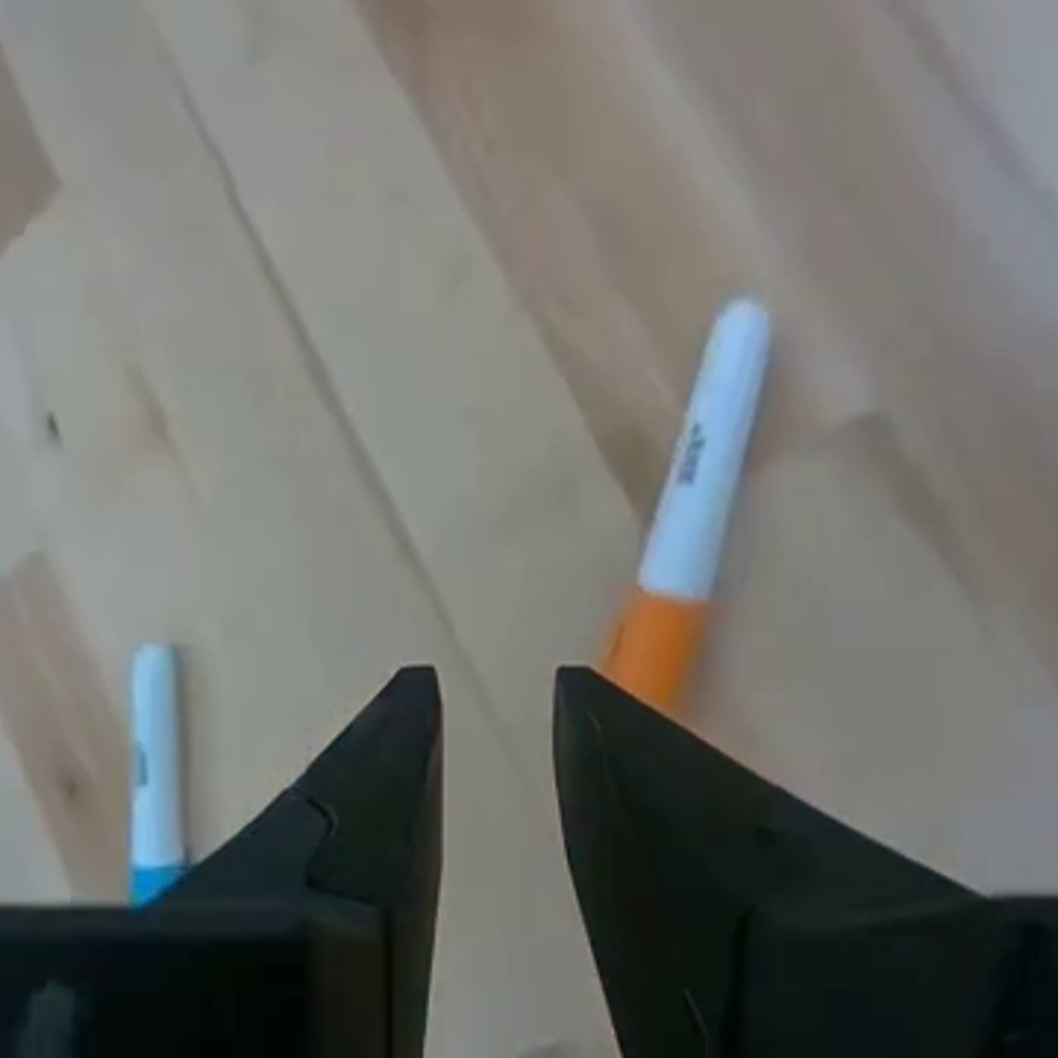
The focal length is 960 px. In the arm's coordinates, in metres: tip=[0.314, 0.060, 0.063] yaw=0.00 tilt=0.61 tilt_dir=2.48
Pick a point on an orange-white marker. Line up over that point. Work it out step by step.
Orange-white marker: pixel (665, 618)
Where the gripper would land: (644, 641)
Gap right in the image ≈ 0.004 m
Gap up in the image ≈ 0.004 m
Image right, in the arm's axes = (cos(yaw), sin(yaw)) = (cos(0.00), sin(0.00)) = (1.000, 0.000)
Image up, in the arm's axes = (-sin(yaw), cos(yaw)) = (0.000, 1.000)
Move = gap right × image right + gap up × image up = 0.004 × (1.000, 0.000) + 0.004 × (0.000, 1.000) = (0.004, 0.004) m
Goal = tip + move = (0.314, 0.060) + (0.004, 0.004) = (0.318, 0.064) m
Distance to move = √(0.004² + 0.004²) = 0.006 m
Lined up before the move (within 0.02 m)? 0.006 < 0.02, so yes
